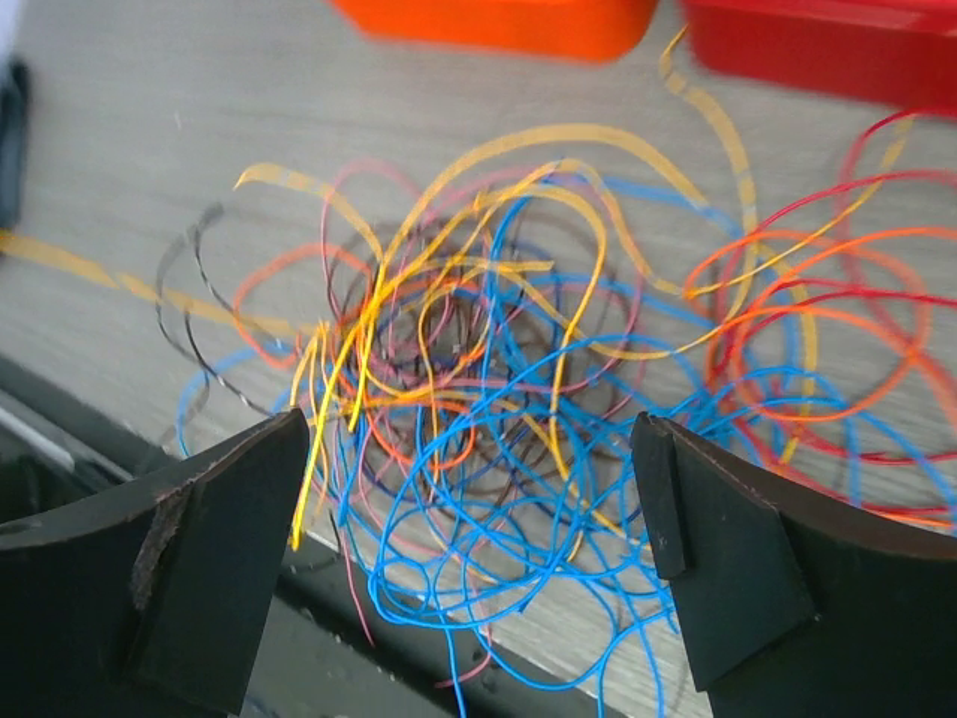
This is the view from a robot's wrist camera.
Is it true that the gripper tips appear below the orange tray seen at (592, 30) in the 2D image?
Yes.
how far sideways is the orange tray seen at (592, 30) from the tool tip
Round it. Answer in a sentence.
The left/right gap between the gripper fingers and the orange tray seen at (592, 30) measures 5 cm to the right.
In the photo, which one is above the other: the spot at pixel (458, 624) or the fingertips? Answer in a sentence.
The fingertips appear above the spot at pixel (458, 624) in the photo.
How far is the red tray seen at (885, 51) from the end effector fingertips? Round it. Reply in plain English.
Straight-line range from the fingertips to the red tray seen at (885, 51): 19 cm.
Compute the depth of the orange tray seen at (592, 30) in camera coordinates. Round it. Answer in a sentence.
In this image, the depth of the orange tray seen at (592, 30) is roughly 26 cm.
